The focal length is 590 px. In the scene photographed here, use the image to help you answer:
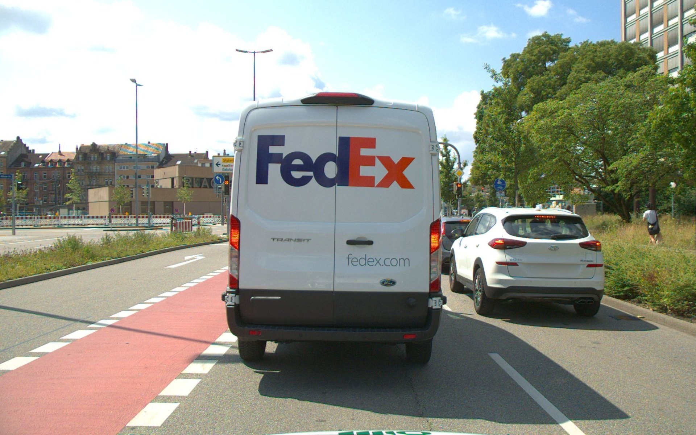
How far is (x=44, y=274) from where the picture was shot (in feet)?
41.7

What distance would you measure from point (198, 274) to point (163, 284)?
2156 millimetres

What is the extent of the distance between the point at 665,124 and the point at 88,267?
1681 cm

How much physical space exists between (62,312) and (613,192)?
3085 cm

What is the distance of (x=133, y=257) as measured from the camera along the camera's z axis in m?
17.6

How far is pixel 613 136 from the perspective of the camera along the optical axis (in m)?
33.7

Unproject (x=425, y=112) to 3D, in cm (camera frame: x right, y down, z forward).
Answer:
(65, -88, 534)

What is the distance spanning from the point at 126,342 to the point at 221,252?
15.1 metres

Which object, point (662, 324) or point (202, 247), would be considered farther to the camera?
point (202, 247)

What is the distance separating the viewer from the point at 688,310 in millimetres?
8773

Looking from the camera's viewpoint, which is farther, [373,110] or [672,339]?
[672,339]

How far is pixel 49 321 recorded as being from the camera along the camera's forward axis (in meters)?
8.12

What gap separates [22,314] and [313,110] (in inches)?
235

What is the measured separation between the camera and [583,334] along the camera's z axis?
775 centimetres

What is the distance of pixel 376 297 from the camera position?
5.09 meters

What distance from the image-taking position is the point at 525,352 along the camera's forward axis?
6.73m

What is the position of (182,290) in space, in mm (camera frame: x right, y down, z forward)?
(-3332, 1409, 11360)

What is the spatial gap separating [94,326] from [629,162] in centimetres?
2594

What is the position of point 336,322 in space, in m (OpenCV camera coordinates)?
(-0.15, 0.90, 5.12)

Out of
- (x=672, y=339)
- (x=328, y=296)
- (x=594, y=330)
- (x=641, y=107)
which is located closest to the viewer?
(x=328, y=296)

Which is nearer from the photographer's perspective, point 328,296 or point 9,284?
point 328,296

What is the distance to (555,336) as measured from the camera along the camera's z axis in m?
7.54

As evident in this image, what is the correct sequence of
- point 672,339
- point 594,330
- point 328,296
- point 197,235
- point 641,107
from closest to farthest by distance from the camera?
point 328,296 → point 672,339 → point 594,330 → point 197,235 → point 641,107
